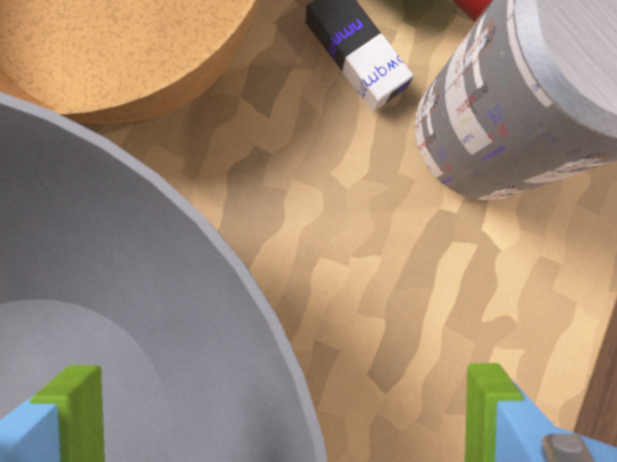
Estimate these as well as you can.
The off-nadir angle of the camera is 4 deg.
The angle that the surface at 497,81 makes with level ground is 90 deg.
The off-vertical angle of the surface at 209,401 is 43 deg.
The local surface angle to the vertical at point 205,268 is 27 deg.
